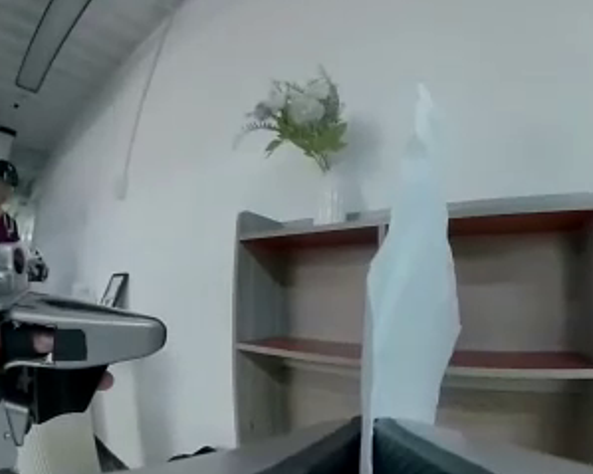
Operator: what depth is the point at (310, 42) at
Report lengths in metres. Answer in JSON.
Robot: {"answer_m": 0.847}
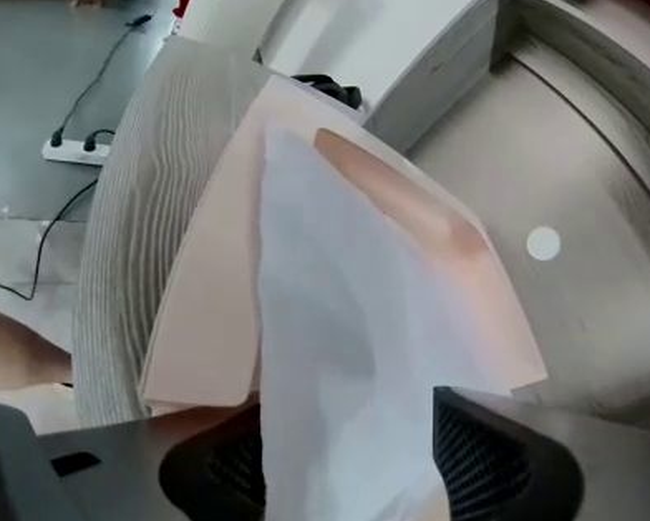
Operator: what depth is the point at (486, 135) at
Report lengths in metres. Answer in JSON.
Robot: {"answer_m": 0.355}
